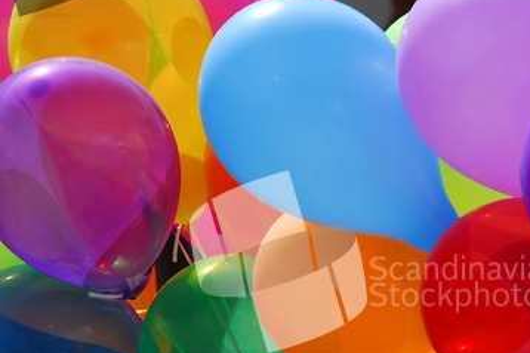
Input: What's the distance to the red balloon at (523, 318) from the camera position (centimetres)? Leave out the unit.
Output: 103.8
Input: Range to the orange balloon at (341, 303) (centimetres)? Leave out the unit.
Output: 113.7
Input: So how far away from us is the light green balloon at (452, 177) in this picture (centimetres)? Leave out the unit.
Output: 117.6
